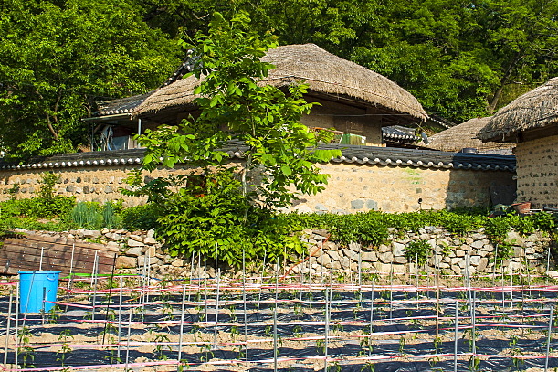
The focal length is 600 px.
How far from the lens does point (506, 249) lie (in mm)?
10564

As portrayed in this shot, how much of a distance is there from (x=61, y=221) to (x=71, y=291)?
11.3 ft

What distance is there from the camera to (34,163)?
15.0 metres

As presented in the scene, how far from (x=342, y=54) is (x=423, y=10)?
491cm

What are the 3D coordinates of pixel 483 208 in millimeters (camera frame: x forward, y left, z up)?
(13045, -4577, -517)

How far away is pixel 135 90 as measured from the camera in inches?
722

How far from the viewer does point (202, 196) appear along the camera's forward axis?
10.1 meters

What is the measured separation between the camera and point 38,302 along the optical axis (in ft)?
25.1

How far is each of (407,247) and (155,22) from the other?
2168 centimetres

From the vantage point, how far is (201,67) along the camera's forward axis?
383 inches

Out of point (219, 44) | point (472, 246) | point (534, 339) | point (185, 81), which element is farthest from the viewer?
point (185, 81)

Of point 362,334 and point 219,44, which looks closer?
point 362,334

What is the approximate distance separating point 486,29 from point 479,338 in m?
23.6

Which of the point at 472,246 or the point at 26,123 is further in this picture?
the point at 26,123

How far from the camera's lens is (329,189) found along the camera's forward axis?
39.6 ft

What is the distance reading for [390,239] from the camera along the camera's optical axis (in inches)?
417

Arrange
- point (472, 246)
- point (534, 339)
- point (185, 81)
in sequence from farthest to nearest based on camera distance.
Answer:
point (185, 81) > point (472, 246) > point (534, 339)

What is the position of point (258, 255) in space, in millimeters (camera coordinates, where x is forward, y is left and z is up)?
(9986, 313, -1128)

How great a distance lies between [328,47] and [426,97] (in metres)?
4.53

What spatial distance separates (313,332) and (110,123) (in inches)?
524

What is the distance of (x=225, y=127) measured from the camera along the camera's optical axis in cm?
1373

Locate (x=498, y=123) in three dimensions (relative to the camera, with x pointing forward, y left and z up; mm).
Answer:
(12027, -4573, 1289)
